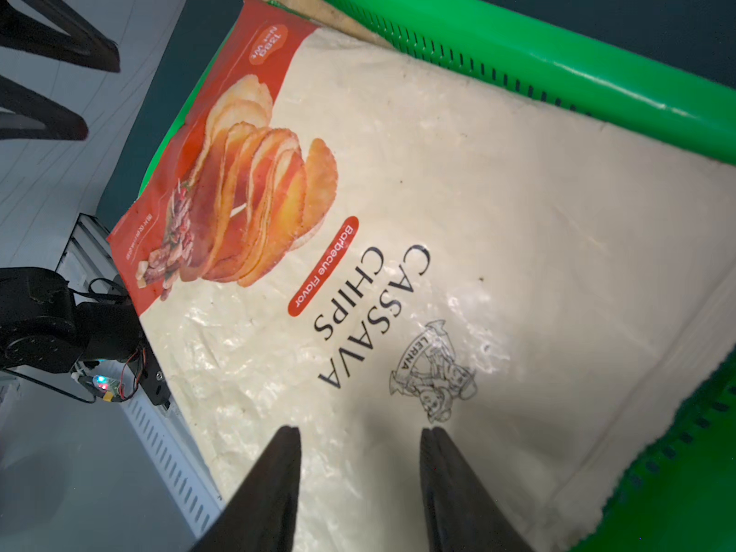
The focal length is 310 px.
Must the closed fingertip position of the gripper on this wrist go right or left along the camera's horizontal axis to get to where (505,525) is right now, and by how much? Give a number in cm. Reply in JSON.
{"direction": "right", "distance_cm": 3.0}

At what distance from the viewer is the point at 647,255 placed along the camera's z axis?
0.100 meters

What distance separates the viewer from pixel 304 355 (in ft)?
0.467

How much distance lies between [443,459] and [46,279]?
0.387 meters

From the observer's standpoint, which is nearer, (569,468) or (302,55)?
(569,468)

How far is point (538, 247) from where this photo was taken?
0.111 meters

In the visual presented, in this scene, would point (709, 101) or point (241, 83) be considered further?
point (241, 83)

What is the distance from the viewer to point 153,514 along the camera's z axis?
32.5cm

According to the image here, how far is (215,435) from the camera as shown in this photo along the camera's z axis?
15.2cm

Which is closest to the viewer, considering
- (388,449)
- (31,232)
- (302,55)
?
(388,449)

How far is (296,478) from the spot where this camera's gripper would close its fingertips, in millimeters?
19

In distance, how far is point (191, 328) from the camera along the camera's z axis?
0.168m

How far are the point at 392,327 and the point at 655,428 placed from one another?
8.5 cm

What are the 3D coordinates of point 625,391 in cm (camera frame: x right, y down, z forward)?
(7.8, 3.3, 9.9)

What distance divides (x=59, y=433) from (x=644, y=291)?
671mm

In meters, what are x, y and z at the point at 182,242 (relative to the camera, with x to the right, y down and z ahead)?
(-0.112, -0.019, 0.180)

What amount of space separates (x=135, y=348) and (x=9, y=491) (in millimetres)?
391

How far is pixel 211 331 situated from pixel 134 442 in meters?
0.322

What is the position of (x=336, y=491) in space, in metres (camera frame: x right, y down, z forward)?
(-0.013, 0.082, 0.128)

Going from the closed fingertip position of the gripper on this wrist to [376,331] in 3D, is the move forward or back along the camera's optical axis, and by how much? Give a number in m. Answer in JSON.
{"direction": "forward", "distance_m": 0.034}

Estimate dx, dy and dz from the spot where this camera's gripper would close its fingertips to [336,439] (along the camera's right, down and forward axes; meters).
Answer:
(-0.010, 0.016, 0.037)

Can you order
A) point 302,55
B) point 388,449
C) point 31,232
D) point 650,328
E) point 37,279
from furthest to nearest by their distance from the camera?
point 31,232 → point 37,279 → point 302,55 → point 388,449 → point 650,328

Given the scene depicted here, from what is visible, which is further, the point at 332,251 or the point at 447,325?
the point at 332,251

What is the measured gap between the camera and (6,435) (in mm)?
506

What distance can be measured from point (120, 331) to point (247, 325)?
0.284 m

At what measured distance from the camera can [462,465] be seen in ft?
0.250

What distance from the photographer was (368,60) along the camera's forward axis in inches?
5.70
